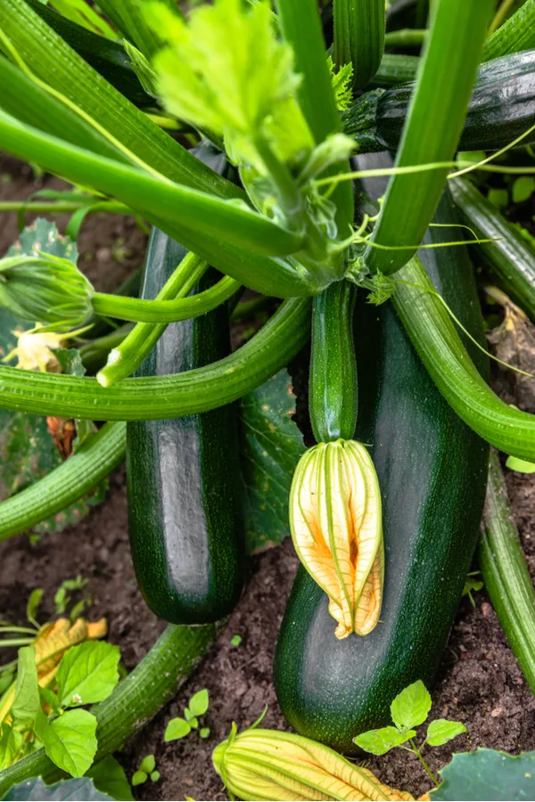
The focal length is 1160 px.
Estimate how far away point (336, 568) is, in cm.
51.3
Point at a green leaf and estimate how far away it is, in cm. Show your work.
Location: (268, 460)
Endpoints: (263, 549), (279, 371)
Apparent size = sqrt((279 - 263)^2 + (549 - 371)^2) = 179 px
Real size: about 9.9 cm
Depth = focal length * real size / apparent size = 1160 * 9.9 / 179 = 64.2 cm
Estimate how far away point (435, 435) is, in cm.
56.7
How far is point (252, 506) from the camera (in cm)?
64.8
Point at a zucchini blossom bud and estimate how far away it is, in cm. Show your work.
Location: (340, 530)
Endpoints: (327, 443), (358, 634)
Apparent size = sqrt((358 - 327)^2 + (634 - 443)^2) = 193 px
Real size: about 8.6 cm
Depth = focal length * real size / apparent size = 1160 * 8.6 / 193 = 51.7 cm
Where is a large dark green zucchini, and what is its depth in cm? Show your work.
Location: (413, 531)
Endpoints: (341, 749), (448, 197)
Apparent size = sqrt((448 - 341)^2 + (749 - 197)^2) = 562 px
Real size: about 27.4 cm
Depth = focal length * real size / apparent size = 1160 * 27.4 / 562 = 56.6 cm
